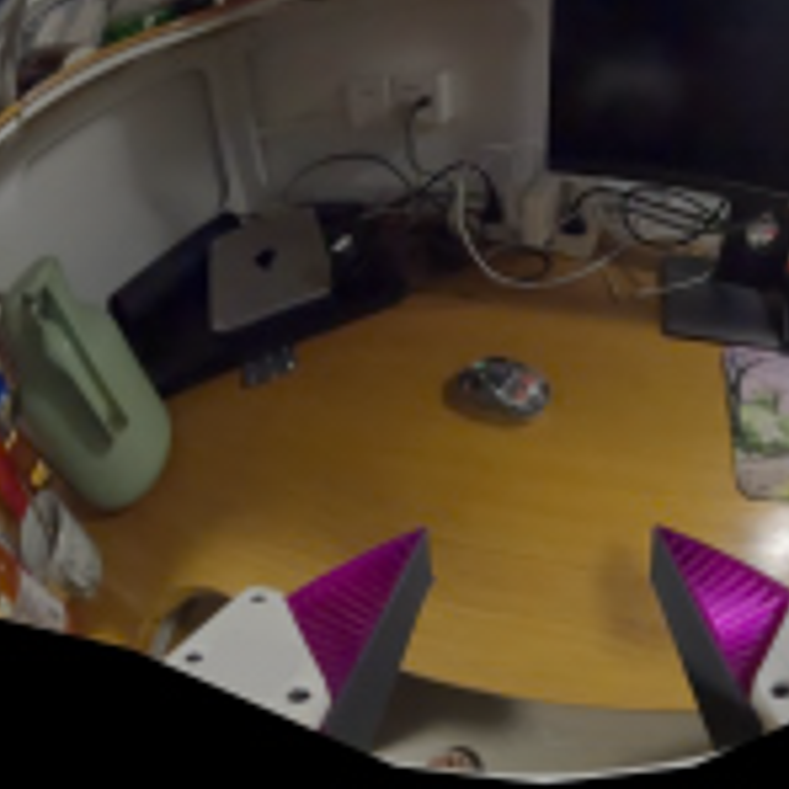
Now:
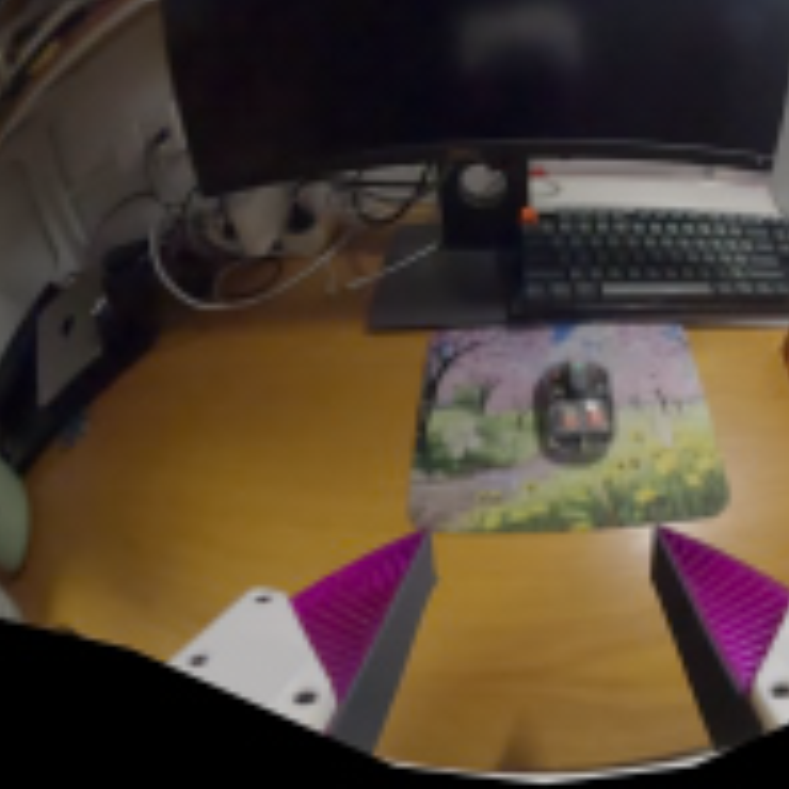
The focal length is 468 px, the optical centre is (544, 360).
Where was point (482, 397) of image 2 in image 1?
[774, 401]
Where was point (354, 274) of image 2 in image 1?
[633, 284]
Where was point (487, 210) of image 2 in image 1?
[761, 256]
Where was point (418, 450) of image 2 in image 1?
[735, 435]
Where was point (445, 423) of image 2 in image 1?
[752, 417]
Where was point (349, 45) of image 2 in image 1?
[743, 95]
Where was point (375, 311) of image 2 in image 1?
[667, 319]
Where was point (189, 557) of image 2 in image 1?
[487, 515]
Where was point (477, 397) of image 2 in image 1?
[770, 400]
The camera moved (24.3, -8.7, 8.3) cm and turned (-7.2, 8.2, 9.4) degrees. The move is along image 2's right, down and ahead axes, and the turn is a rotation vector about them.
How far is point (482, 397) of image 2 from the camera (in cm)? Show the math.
Same point in image 1: (774, 401)
Lens distortion: too large to triangulate
Estimated depth ≈ 42.6 cm
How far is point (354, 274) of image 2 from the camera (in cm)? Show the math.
Same point in image 1: (633, 284)
Lens distortion: too large to triangulate
Estimated depth ≈ 53.9 cm
